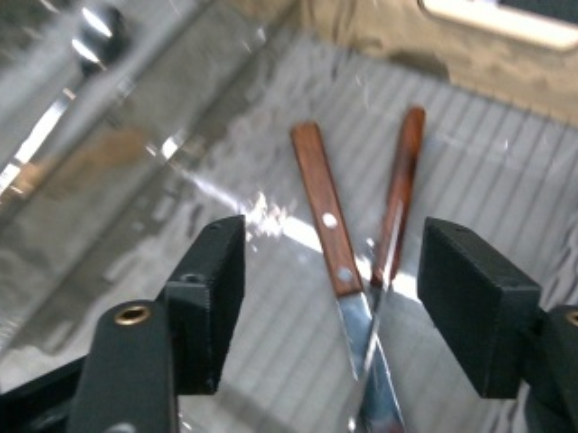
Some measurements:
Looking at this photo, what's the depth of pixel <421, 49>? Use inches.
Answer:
Close to 9.0 in.
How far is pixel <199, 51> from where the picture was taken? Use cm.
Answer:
18.7 cm or so.
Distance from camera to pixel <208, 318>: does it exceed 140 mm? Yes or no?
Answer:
No.
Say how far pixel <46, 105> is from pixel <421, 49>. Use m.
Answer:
Close to 0.248 m.
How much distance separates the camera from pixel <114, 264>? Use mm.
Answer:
Maybe 205 mm.
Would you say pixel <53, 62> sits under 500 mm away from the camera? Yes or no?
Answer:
Yes.
